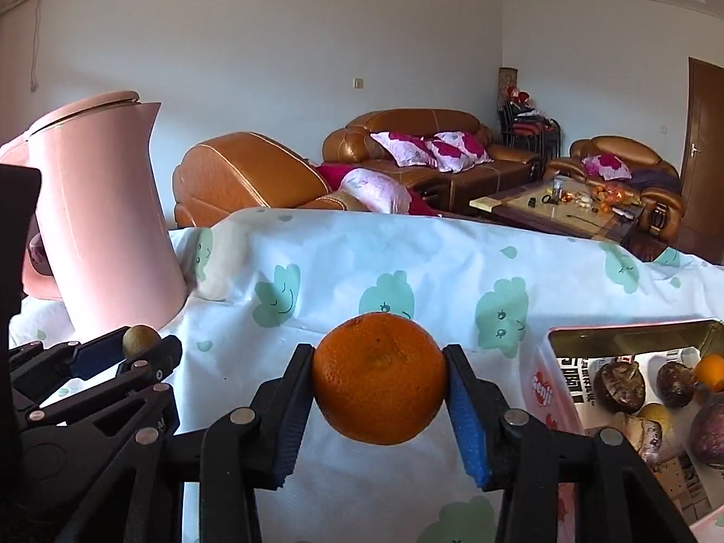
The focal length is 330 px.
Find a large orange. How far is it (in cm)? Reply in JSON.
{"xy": [379, 376], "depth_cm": 9.2}
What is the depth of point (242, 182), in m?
1.042
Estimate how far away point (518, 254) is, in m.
0.253
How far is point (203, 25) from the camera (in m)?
1.552
